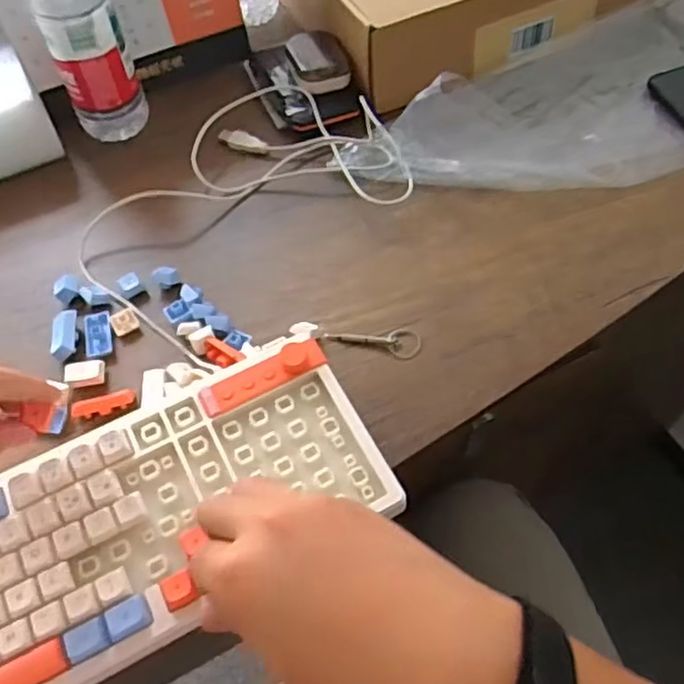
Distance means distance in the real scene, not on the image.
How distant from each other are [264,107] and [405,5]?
160 mm

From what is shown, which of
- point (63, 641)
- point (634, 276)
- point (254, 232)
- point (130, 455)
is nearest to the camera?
point (63, 641)

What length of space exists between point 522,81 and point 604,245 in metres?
0.21

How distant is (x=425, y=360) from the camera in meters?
0.49

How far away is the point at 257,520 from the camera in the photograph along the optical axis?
0.31m

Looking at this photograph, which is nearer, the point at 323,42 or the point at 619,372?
the point at 323,42

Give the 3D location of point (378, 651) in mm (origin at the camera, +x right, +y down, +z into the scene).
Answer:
(16, 133, 289)

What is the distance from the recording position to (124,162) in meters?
0.64

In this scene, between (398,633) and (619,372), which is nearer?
(398,633)

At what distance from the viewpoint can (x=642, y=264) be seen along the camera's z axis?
1.719ft

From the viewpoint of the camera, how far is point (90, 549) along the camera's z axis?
404mm

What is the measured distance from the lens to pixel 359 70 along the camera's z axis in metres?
0.62

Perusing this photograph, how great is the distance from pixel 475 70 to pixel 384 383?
0.36 m

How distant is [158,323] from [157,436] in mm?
122

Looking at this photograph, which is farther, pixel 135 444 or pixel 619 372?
pixel 619 372

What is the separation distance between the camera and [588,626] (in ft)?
1.94

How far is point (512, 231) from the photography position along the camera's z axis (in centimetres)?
55.0

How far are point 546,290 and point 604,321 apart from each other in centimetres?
4.8

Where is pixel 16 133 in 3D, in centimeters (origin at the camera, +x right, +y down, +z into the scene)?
(-28.9, -18.6, 59.9)

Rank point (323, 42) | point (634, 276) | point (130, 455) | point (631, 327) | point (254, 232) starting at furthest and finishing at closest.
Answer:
1. point (631, 327)
2. point (323, 42)
3. point (254, 232)
4. point (634, 276)
5. point (130, 455)

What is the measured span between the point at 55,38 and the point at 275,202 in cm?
22.3

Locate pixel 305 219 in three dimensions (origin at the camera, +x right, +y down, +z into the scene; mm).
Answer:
(-32, -106, 586)

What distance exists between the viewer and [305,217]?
0.59 m
